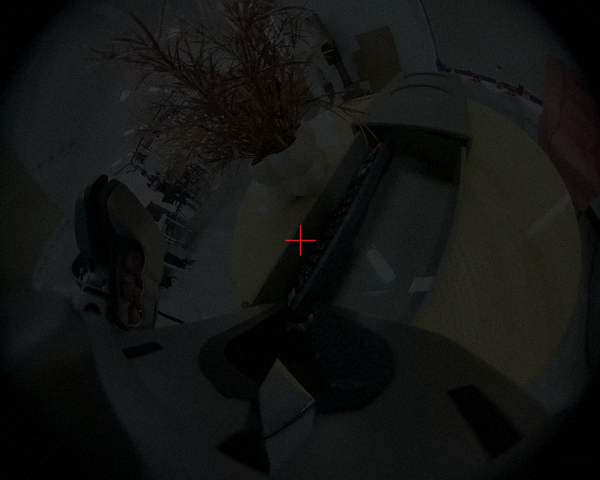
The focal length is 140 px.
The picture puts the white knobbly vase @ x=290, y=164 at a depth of 6.3 inches.
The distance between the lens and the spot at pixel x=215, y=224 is 89.1 inches.
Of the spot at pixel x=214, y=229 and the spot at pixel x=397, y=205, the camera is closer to the spot at pixel x=397, y=205.
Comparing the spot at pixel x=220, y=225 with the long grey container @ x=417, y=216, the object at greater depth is the spot at pixel x=220, y=225.
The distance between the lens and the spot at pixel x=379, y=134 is 4.7 inches.
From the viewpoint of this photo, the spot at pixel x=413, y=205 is 4.3 inches away.
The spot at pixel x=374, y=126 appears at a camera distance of 4.5 inches.
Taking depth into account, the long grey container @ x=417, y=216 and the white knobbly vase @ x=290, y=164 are 5.7 inches apart.
